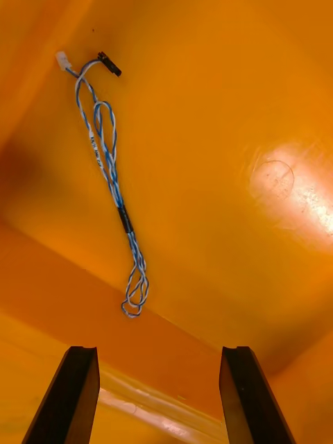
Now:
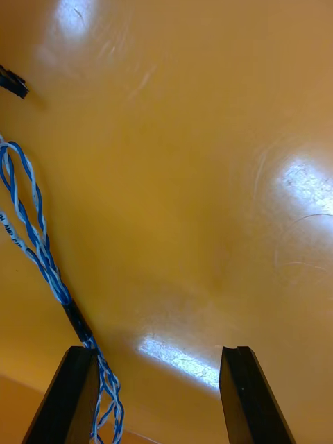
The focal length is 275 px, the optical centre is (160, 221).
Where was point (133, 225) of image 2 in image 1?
[167, 159]
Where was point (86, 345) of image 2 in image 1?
[128, 236]
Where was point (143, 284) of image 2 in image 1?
[168, 199]
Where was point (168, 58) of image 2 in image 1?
[199, 63]
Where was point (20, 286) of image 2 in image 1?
[92, 194]
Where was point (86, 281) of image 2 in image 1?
[134, 193]
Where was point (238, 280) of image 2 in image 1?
[225, 201]
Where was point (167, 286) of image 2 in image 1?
[182, 201]
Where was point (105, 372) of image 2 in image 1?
[139, 255]
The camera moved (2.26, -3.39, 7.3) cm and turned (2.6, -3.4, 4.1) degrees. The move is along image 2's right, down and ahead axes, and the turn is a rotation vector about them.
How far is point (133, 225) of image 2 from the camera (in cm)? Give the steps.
Same point in image 1: (167, 159)
Lens distortion: small
Corrected for the turn = (167, 159) rotated by (-2.6, 3.4, -4.1) degrees = (179, 171)
Parallax in y = 171 - 225 = -54 px
Pixels from centre = 171 - 221 = -50 px
Depth = (focal length × move down - pixels from centre × move ahead) / parallax = (275 × (-3.39) - (-50) × 7.3) / (-54) = (-932.25 - (-365)) / (-54) = -567.25 / (-54) = 10.5 cm
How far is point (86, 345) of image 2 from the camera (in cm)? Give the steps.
Same point in image 1: (128, 236)
Lens distortion: small
Corrected for the turn = (128, 236) rotated by (-2.6, 3.4, -4.1) degrees = (146, 250)
Parallax in y = 250 - 345 = -95 px
Pixels from centre = 250 - 221 = 29 px
Depth = (focal length × move down - pixels from centre × move ahead) / parallax = (275 × (-3.39) - 29 × 7.3) / (-95) = (-932.25 - 211.7) / (-95) = -1143.95 / (-95) = 12.0 cm
